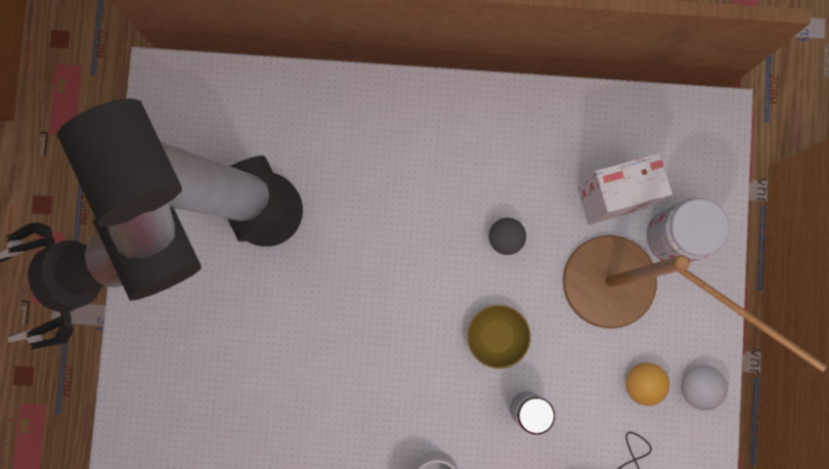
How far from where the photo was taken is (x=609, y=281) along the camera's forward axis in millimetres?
1501

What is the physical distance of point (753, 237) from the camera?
7.402 ft

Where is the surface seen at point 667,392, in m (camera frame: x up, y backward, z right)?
(-0.233, -1.483, 0.372)

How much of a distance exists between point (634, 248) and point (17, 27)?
1515 mm

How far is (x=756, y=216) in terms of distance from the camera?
89.00 inches

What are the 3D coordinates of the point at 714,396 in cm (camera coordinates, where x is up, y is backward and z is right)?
(-23.6, -146.8, 43.7)

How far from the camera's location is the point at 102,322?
2245 millimetres

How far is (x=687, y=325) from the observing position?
1.54m

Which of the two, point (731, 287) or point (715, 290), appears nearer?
point (715, 290)

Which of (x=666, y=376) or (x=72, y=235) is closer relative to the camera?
(x=666, y=376)

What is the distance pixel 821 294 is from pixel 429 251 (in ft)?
2.75

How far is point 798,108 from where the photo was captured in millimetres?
2284

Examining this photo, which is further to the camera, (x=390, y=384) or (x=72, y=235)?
(x=72, y=235)

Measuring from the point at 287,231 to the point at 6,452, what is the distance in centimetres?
110.5

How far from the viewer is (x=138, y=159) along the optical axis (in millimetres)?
932

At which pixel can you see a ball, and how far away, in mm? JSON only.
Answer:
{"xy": [647, 384], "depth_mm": 1471}

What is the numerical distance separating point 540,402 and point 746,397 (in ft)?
3.29

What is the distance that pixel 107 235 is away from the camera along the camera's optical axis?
1.08 metres
